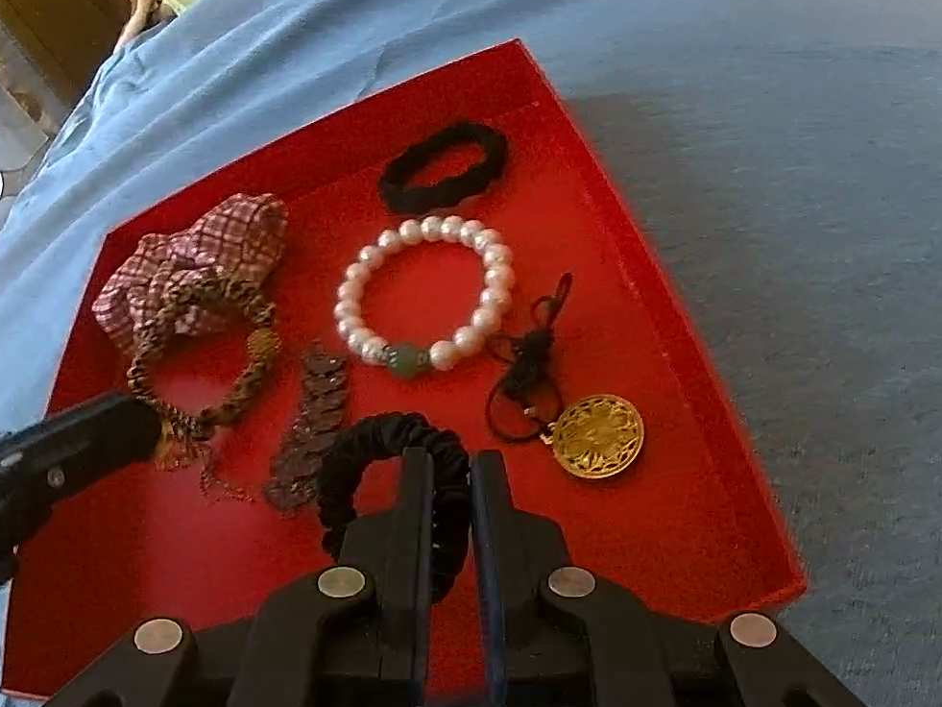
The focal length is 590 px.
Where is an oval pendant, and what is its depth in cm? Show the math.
Position in the image: (594, 440)
Endpoints: (557, 461), (639, 414)
Size in the image = √((639 - 557)² + (461 - 414)²) = 95 px
Physical size ≈ 2.5 cm
Distance from the camera = focal length × physical size / size in the image = 590 × 2.5 / 95 = 15.5 cm
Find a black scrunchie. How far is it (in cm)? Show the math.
Position in the image: (397, 193)
Endpoints: (384, 203), (504, 136)
Size in the image = √((504 - 384)² + (203 - 136)²) = 137 px
Physical size ≈ 5.8 cm
Distance from the camera = focal length × physical size / size in the image = 590 × 5.8 / 137 = 25.0 cm
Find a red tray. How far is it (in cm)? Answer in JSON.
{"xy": [690, 531], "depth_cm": 13.0}
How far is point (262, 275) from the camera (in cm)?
24.2
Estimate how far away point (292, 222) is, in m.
0.27
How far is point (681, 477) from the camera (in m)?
0.14
